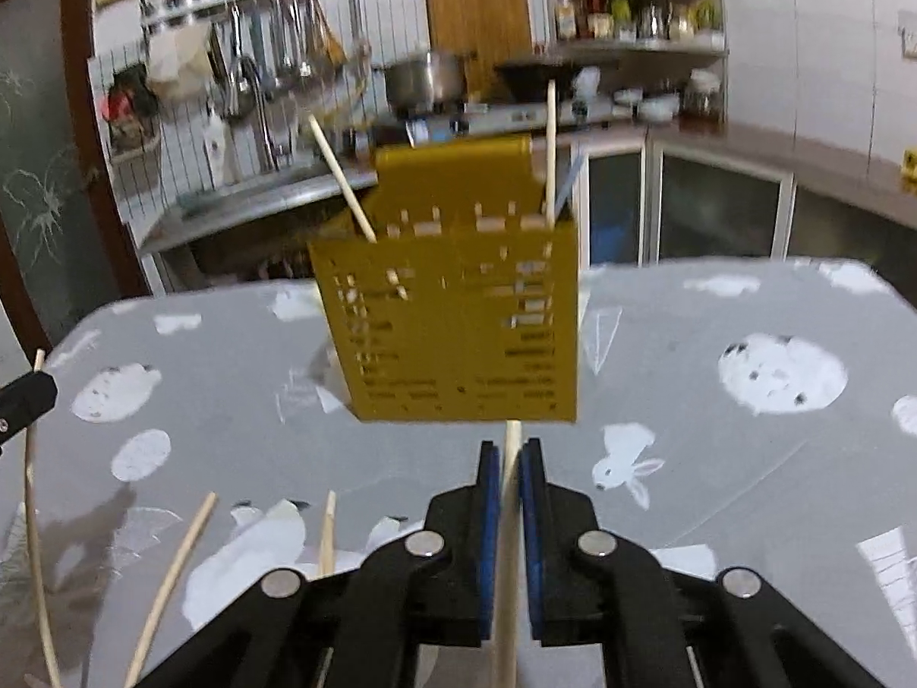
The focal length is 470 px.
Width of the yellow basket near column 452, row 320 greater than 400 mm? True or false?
False
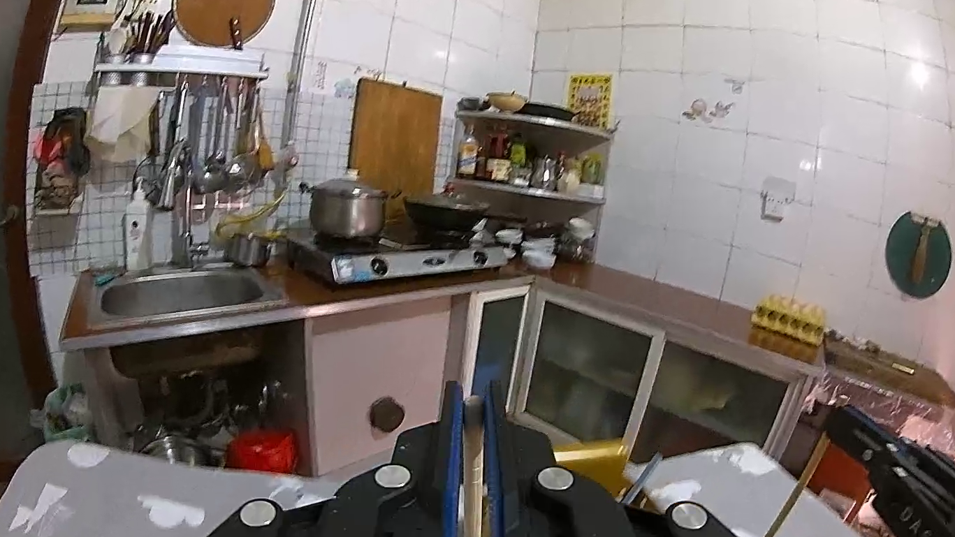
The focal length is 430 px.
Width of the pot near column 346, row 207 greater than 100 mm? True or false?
True
